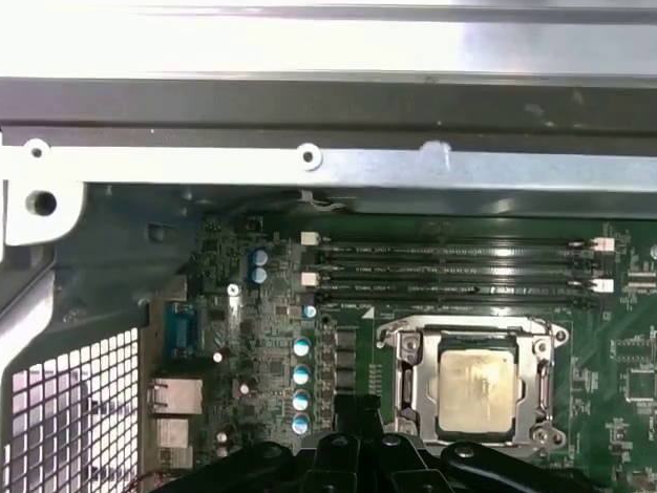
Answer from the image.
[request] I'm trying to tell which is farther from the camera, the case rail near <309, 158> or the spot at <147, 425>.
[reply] The spot at <147, 425>
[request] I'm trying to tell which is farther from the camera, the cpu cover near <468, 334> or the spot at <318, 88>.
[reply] The cpu cover near <468, 334>
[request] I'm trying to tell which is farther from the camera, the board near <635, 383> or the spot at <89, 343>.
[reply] The board near <635, 383>
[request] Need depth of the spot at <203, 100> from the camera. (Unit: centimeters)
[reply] 7.5 cm
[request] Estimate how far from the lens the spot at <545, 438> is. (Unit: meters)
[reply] 0.215 m
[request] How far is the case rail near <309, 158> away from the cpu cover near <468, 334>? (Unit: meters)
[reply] 0.175 m
